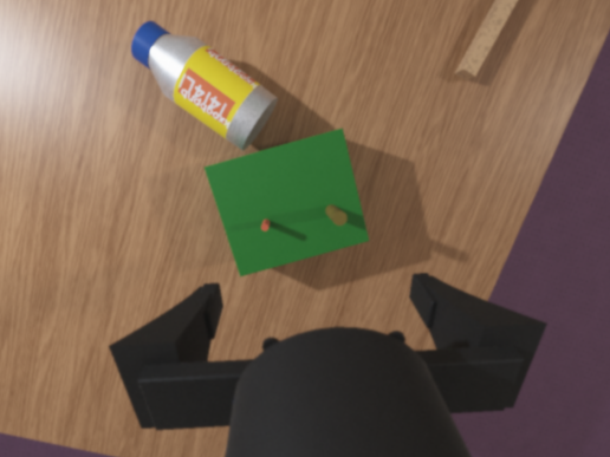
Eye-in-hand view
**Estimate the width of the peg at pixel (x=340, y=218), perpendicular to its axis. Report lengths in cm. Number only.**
0.9

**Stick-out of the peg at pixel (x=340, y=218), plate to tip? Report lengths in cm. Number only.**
3.5

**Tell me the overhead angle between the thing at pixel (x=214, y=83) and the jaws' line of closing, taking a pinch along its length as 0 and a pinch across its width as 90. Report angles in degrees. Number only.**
38

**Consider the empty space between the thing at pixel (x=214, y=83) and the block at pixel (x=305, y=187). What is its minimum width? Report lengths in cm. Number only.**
0.6

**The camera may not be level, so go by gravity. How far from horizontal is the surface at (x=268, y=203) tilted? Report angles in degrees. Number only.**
0

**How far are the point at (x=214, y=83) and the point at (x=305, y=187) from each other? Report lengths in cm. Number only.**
9.4

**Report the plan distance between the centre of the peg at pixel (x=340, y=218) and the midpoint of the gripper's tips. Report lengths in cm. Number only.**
3.1

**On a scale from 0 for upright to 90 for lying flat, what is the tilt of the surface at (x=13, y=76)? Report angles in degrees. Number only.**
90

